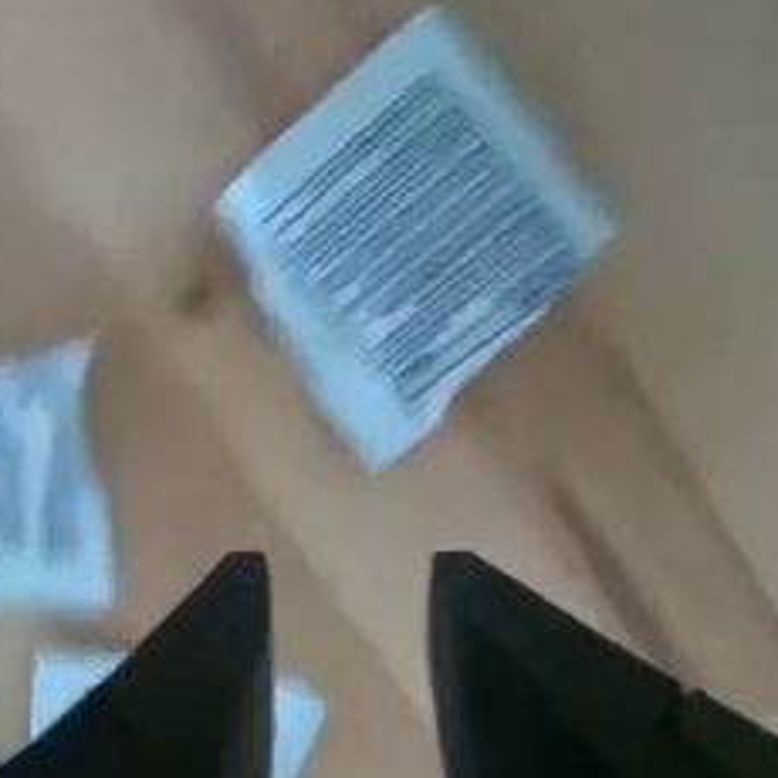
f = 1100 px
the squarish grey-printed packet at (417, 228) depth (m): 0.166
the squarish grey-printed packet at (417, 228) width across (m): 0.050
